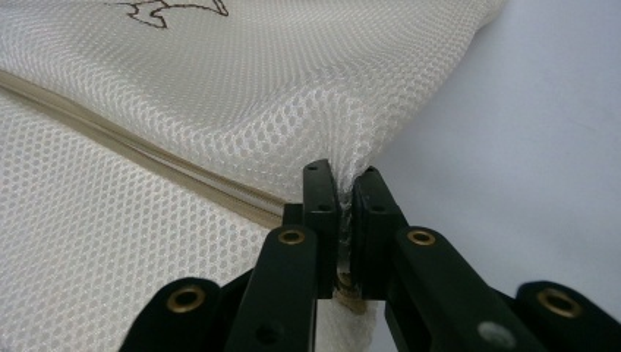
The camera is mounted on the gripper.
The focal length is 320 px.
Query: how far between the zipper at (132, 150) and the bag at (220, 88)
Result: 5.7 centimeters
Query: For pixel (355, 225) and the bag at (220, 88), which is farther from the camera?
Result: the bag at (220, 88)
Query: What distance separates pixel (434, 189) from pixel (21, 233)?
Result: 21.9 centimeters
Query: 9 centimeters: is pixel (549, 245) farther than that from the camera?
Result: yes
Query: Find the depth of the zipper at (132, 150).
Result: 16.8 centimeters
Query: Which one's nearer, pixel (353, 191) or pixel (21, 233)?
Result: pixel (353, 191)
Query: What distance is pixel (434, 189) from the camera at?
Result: 18.0 centimeters
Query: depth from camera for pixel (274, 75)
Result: 18.5 centimeters
